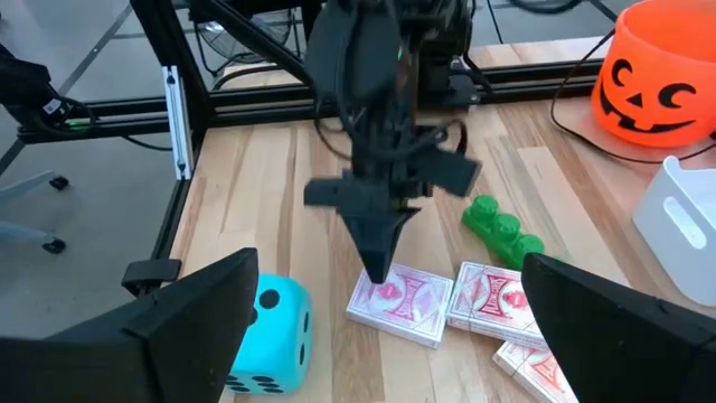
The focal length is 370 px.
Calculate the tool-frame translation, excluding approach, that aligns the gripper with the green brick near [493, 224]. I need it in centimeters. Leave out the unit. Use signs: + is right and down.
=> [13.3, 10.2]
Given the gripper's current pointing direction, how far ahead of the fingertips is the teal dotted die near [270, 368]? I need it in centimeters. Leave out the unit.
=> 11.5
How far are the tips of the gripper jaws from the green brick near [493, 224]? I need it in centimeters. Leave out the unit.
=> 31.0
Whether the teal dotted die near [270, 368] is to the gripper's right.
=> No
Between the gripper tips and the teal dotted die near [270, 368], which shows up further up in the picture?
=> The gripper tips
